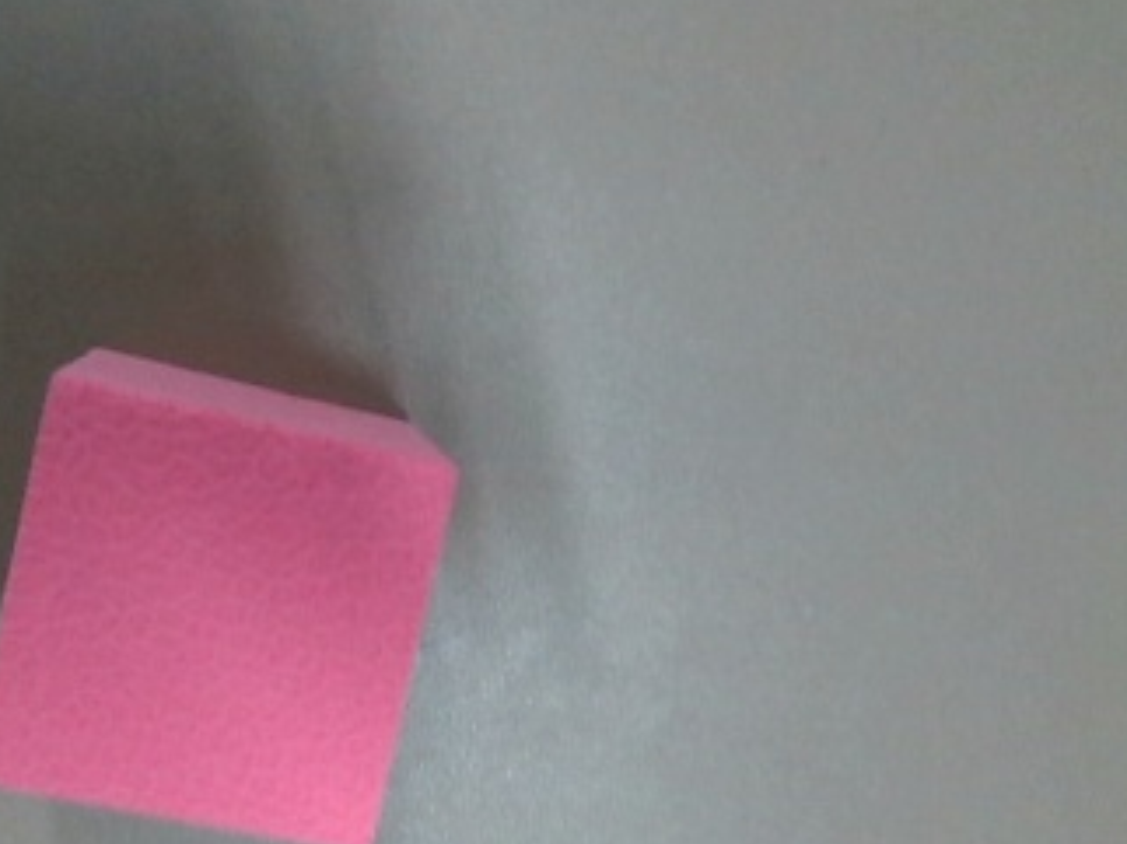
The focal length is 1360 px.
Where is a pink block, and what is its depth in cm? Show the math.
Position in the image: (222, 569)
Edges: (15, 560), (415, 647)
Span in the image = √((415 - 15)² + (647 - 560)²) = 409 px
Actual span ≈ 5.7 cm
Depth = focal length · actual span / span in the image = 1360 · 5.7 / 409 = 19.0 cm
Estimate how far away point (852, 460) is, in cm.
26.0
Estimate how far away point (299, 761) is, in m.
0.20
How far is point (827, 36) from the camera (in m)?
0.25
